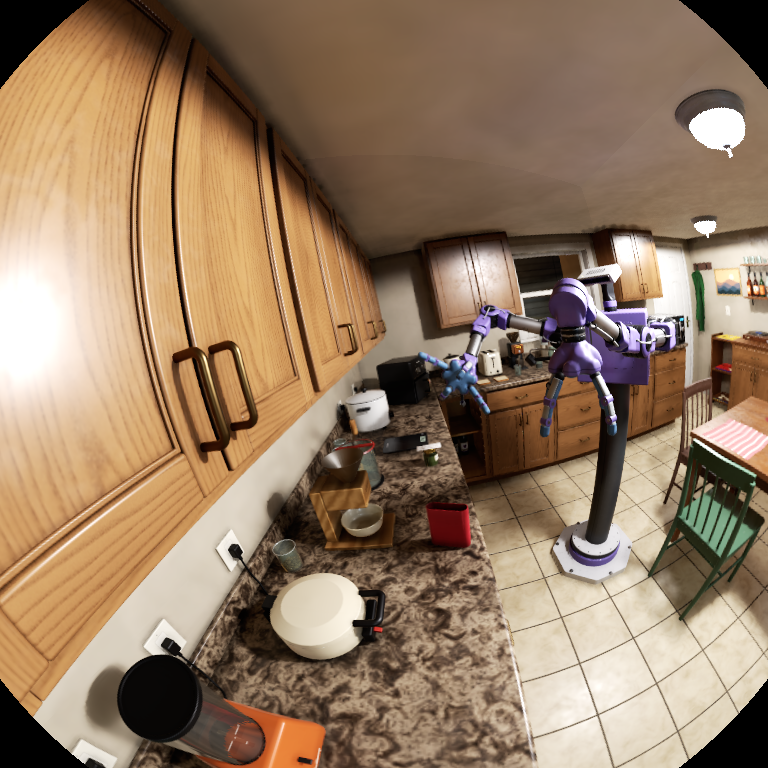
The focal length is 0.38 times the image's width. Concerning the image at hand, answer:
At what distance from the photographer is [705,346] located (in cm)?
217.3

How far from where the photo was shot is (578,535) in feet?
4.290

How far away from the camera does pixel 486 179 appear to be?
43.41 inches

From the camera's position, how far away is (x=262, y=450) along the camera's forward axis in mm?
385

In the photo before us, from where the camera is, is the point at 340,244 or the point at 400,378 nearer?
the point at 340,244

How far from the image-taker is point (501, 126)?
65.2 centimetres

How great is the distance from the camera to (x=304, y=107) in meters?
0.483

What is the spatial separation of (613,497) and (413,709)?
1.399m

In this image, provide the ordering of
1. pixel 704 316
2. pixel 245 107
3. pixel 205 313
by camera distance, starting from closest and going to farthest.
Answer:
1. pixel 205 313
2. pixel 245 107
3. pixel 704 316

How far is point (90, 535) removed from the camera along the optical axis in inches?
3.91

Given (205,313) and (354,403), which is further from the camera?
(354,403)

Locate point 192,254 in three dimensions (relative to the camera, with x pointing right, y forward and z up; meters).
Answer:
(-0.214, 0.255, 0.145)

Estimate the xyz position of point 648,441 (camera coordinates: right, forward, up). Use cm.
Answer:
(265.0, 203.5, -57.6)

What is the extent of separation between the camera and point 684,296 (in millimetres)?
2222

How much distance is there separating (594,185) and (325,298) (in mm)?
1643

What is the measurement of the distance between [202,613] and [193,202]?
0.767 m

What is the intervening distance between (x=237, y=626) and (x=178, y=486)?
0.608m

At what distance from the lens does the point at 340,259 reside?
3.666ft

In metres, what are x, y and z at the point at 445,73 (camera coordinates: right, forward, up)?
(0.151, 0.410, 0.761)

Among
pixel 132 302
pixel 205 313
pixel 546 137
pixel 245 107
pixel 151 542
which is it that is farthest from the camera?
pixel 546 137

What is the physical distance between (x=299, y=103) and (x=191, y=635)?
4.092ft

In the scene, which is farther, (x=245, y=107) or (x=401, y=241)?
(x=401, y=241)

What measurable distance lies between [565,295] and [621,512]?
76.70 inches
